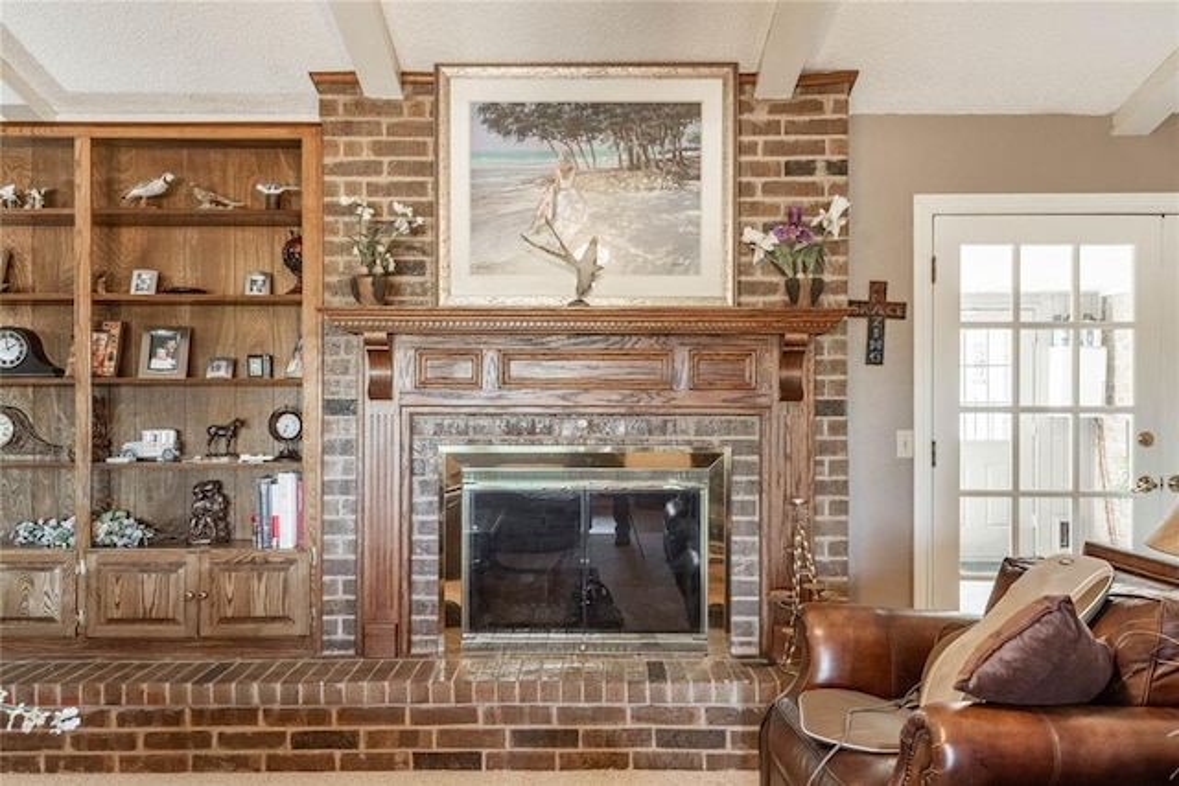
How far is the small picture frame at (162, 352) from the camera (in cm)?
296.5
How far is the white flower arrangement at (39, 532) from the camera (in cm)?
288.1
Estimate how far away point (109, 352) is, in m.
2.926
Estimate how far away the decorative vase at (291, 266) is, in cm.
295.3
